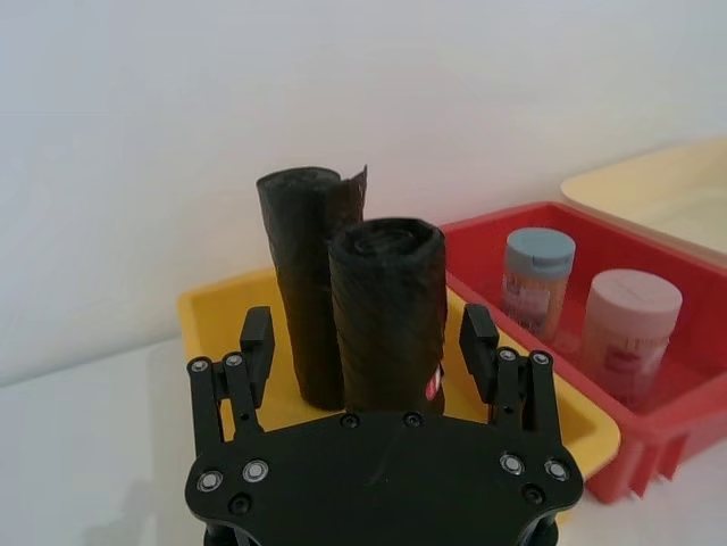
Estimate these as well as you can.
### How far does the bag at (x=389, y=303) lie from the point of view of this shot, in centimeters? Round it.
17

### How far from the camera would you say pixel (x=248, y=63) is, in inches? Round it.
13

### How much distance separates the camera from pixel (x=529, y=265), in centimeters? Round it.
33

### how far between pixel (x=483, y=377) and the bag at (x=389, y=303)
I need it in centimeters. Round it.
4

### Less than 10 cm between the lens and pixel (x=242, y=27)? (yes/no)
No

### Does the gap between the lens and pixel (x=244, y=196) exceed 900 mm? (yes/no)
No

